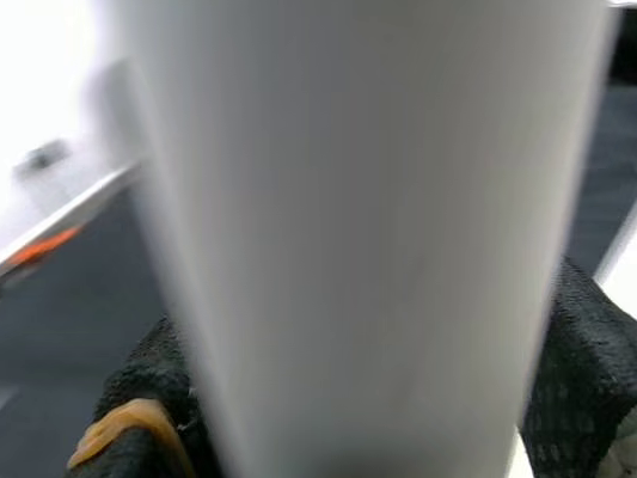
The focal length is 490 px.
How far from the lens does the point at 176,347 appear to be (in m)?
0.066

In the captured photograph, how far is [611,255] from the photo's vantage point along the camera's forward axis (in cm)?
32.6

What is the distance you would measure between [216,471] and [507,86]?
0.059 m

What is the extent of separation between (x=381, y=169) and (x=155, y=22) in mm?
25

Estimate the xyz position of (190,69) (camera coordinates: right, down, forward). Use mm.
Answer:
(-12, -16, 46)

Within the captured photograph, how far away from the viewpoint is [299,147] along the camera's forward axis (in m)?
0.046

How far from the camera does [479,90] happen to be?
0.142 feet

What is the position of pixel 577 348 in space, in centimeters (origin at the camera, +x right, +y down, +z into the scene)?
(3.3, 1.4, 6.1)

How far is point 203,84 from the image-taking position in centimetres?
4.6

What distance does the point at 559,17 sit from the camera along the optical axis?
4.2 centimetres

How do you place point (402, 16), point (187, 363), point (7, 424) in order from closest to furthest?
point (402, 16) → point (187, 363) → point (7, 424)

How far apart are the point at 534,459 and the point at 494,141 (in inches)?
2.04

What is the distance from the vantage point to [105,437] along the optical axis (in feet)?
0.187

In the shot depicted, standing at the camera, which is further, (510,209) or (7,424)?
(7,424)

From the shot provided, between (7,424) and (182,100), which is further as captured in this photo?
(7,424)

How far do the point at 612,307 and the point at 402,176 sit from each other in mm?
41

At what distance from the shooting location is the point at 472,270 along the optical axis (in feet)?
0.171
